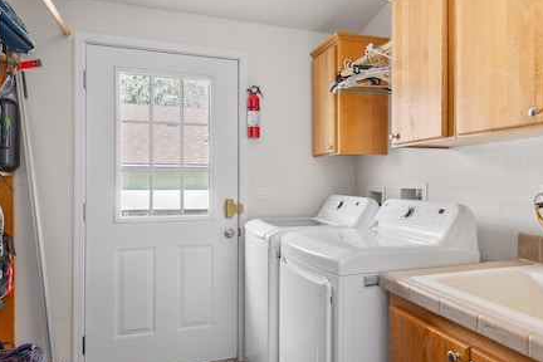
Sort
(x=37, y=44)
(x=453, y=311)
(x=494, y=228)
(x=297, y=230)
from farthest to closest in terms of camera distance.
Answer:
(x=37, y=44)
(x=297, y=230)
(x=494, y=228)
(x=453, y=311)

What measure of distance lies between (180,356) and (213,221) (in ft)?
2.92

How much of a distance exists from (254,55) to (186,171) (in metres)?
0.94

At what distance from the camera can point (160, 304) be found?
8.64 ft

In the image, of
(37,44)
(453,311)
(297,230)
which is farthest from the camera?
(37,44)

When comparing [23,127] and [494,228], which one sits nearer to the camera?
[494,228]

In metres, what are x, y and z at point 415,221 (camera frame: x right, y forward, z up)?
(0.68, 1.83, -0.19)

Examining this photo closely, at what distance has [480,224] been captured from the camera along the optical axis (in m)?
1.81

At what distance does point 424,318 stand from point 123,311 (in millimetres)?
1977

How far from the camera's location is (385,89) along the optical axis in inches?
95.3

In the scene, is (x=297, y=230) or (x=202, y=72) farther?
(x=202, y=72)

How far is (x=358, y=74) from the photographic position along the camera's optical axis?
2.05 metres

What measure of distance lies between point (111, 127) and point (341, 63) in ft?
4.85

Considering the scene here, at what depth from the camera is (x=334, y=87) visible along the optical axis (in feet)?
7.17

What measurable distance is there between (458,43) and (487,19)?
0.48ft

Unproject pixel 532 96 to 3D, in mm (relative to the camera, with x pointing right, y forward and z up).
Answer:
(789, 1143, 256)

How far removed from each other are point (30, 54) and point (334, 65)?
180 centimetres

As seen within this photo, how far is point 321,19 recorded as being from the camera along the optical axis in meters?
2.77

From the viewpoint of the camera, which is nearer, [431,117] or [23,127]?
[431,117]

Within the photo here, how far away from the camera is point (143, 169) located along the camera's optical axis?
8.62 ft

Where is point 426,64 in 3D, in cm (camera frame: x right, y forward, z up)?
(65, 161, 48)

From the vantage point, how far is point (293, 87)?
9.52ft

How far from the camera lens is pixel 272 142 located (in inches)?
112
